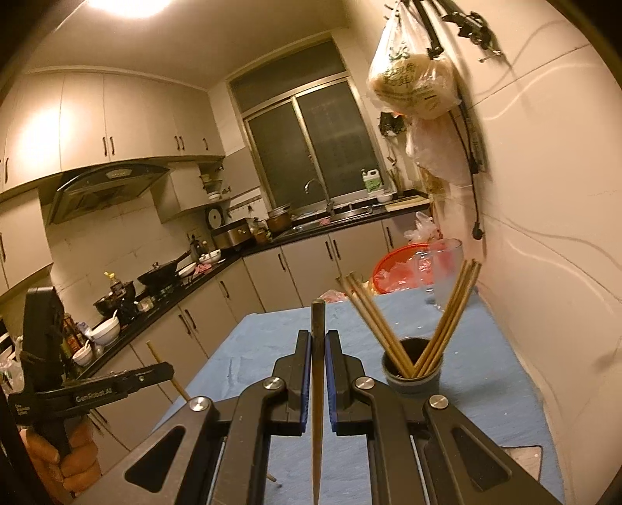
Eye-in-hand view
the spot at (370,139)/the cup at (414,386) farther from lens: the spot at (370,139)
the spot at (507,276) z distance from camera: 47.6 centimeters
greater camera distance (the spot at (378,349), the spot at (283,219)): the spot at (283,219)
distance camera to the spot at (425,362): 26.9 centimeters
estimated 3D distance, the cup at (414,386) to the spot at (283,219): 193.6 centimeters
front-most of the spot at (223,153), the spot at (330,305): the spot at (330,305)
the spot at (425,362) / the spot at (378,349) distance: 18.9 centimeters
the spot at (370,139) to the spot at (330,305) straight line: 179.0 centimeters
